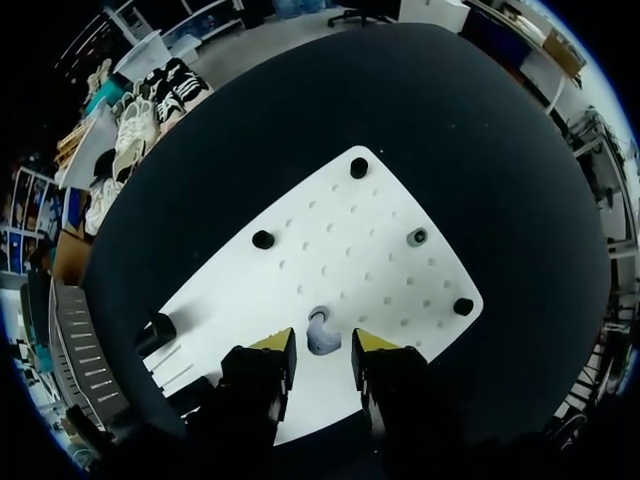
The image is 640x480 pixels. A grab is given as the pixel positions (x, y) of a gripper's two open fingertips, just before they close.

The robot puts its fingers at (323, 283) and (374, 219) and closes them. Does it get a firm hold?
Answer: No

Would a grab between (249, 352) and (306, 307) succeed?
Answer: No

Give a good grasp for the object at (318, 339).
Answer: [[298, 344], [345, 307]]

